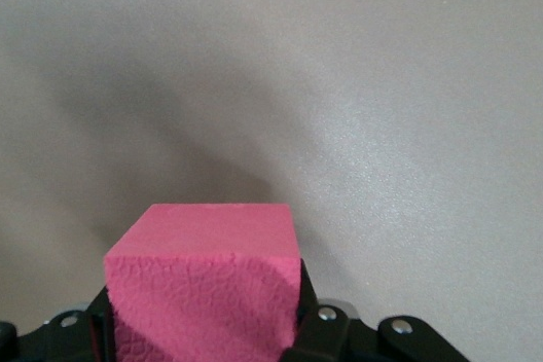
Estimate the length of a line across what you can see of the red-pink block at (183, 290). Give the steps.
Real span ≈ 5.7 cm
Edges: (108, 290), (298, 290)
Span in the image = 298 - 108 = 190 px
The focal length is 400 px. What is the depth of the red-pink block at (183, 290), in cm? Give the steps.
Distance from the camera = focal length × real span / span in the image = 400 × 5.7 / 190 = 12.0 cm
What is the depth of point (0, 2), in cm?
20.8
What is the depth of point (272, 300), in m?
0.118
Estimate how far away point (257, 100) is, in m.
0.201
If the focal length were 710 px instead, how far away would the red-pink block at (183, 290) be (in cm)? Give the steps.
Distance from the camera = focal length × real span / span in the image = 710 × 5.7 / 190 = 21.3 cm
